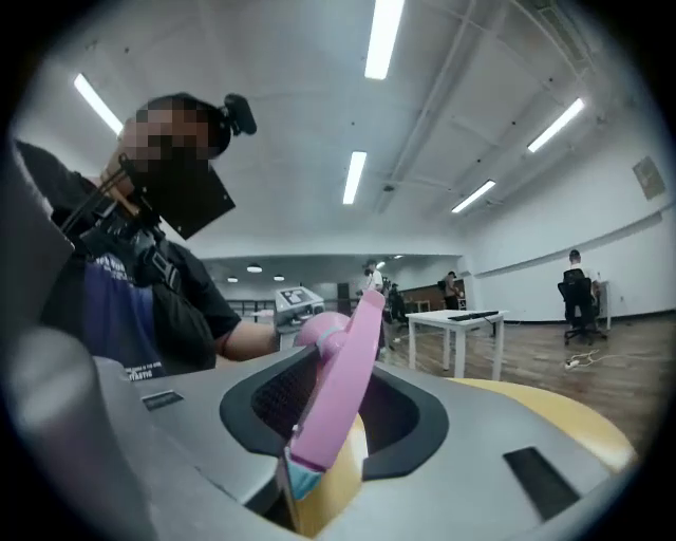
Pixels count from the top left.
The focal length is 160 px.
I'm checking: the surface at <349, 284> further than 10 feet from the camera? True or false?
true
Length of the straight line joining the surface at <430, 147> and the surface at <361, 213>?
8.3 feet
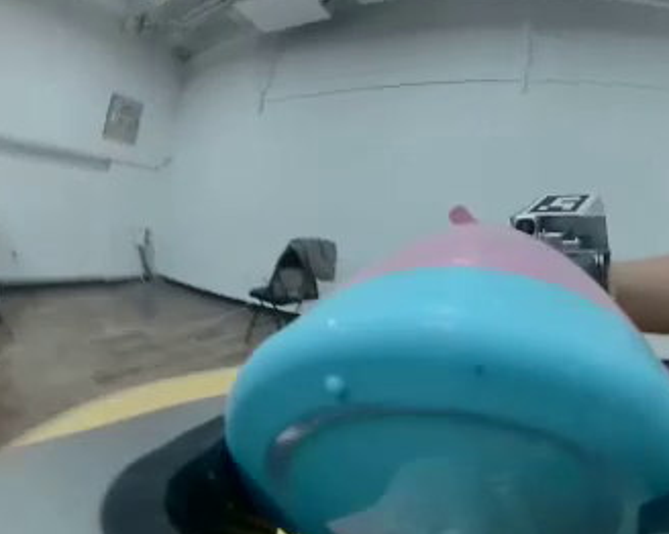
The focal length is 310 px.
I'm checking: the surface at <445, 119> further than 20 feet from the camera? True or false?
false
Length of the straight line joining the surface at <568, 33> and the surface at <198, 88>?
14.8 feet
